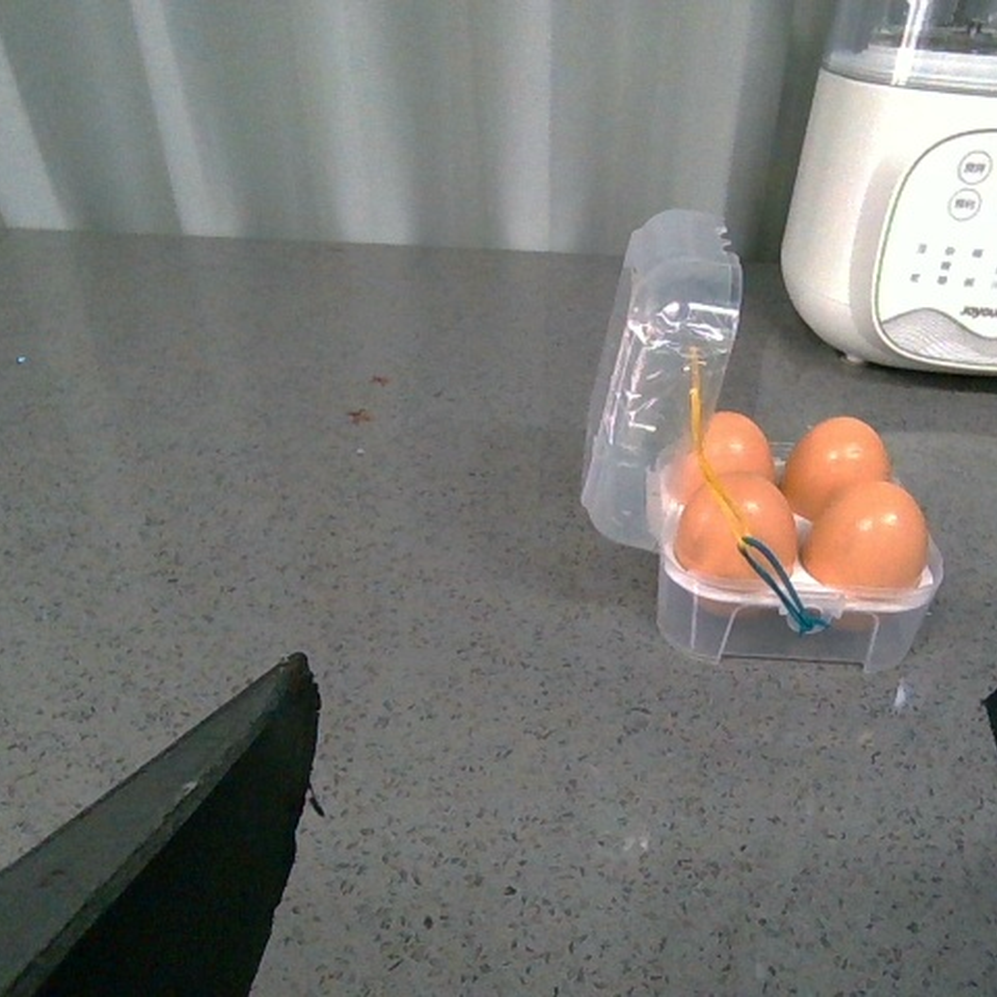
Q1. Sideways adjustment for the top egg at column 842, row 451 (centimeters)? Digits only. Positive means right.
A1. 9.1

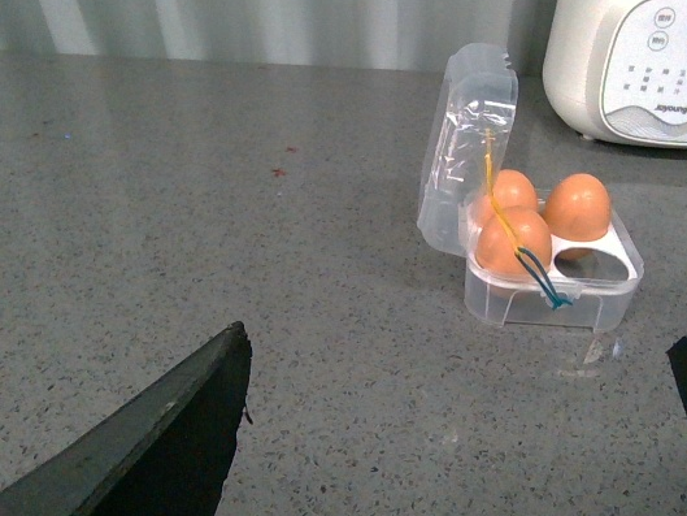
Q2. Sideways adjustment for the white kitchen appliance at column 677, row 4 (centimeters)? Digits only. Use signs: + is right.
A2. 20.9

